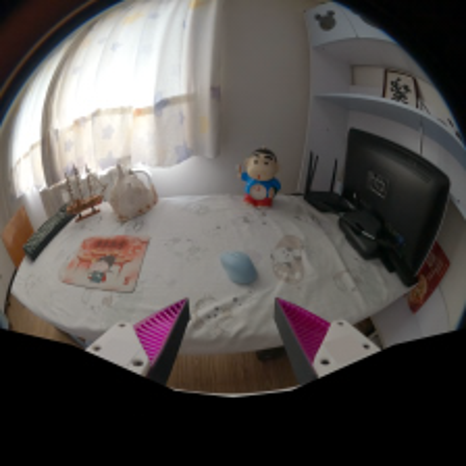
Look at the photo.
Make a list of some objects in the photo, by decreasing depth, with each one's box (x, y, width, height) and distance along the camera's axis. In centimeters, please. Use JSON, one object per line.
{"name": "cartoon boy figurine", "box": [239, 148, 42, 58], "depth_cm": 60.5}
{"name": "white teapot", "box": [108, 164, 50, 59], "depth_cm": 54.2}
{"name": "wooden model ship", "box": [64, 166, 42, 55], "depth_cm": 51.3}
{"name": "orange mouse pad", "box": [60, 235, 90, 56], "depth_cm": 39.6}
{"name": "light blue computer mouse", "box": [221, 252, 37, 33], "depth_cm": 39.5}
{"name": "cartoon boy figurine", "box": [87, 256, 27, 27], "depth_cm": 36.9}

